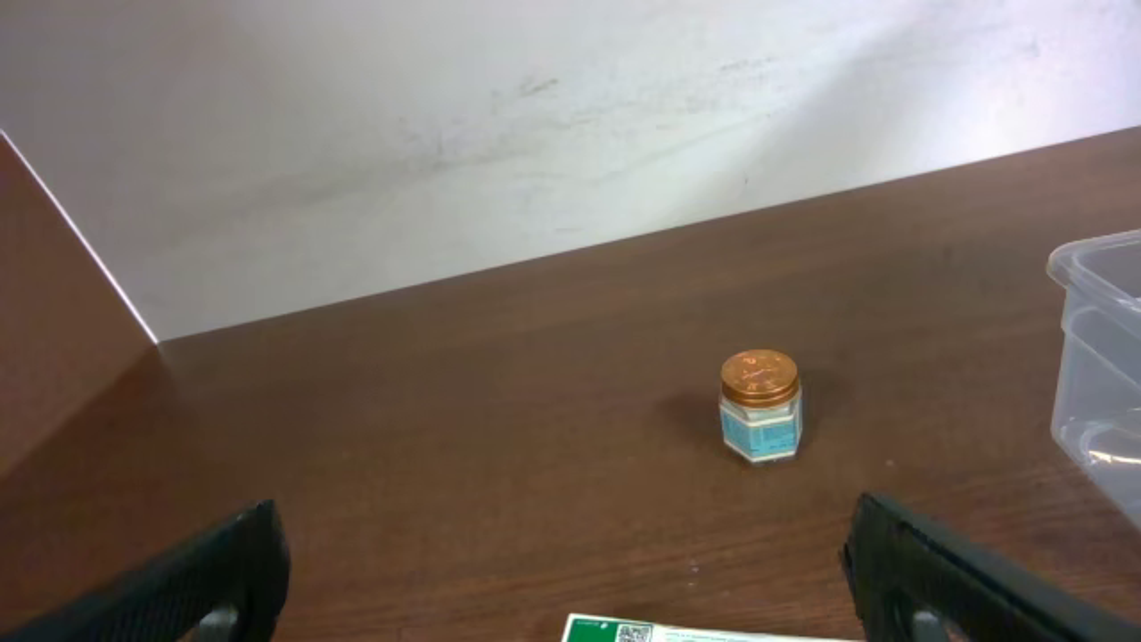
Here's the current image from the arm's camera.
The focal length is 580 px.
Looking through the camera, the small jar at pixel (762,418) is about 30 centimetres away.
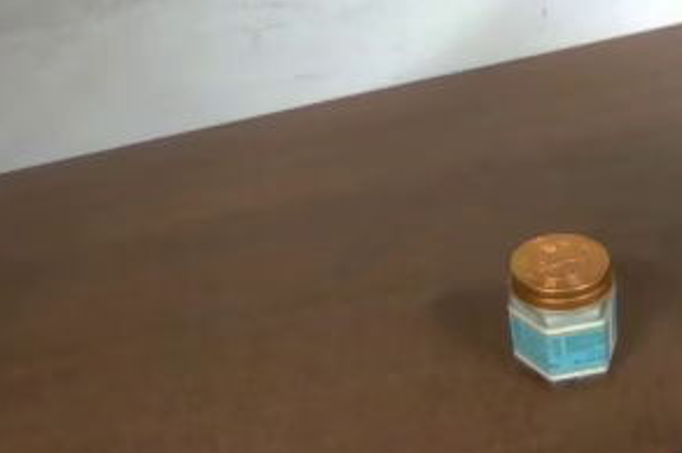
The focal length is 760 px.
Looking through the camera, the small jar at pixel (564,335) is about 30 centimetres away.
